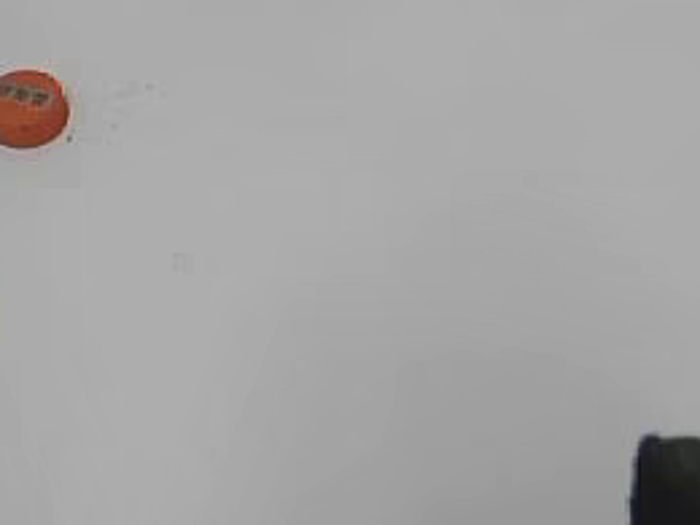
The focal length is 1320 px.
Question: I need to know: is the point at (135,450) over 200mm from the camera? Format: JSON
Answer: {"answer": true}

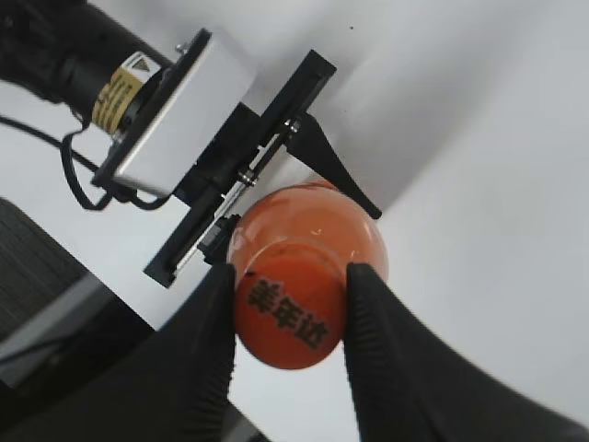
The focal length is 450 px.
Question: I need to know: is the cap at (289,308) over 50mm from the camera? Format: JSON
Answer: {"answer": true}

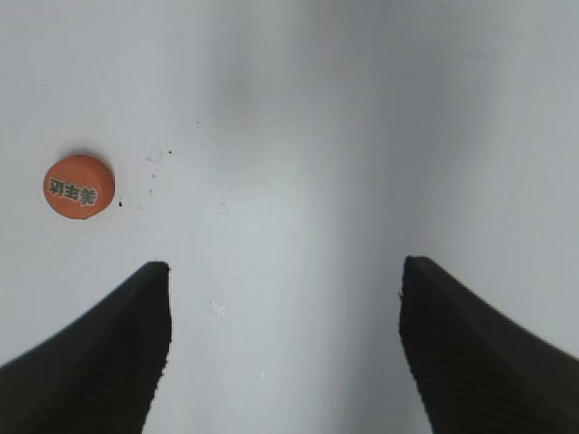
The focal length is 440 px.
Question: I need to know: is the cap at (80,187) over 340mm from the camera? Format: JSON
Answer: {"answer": false}

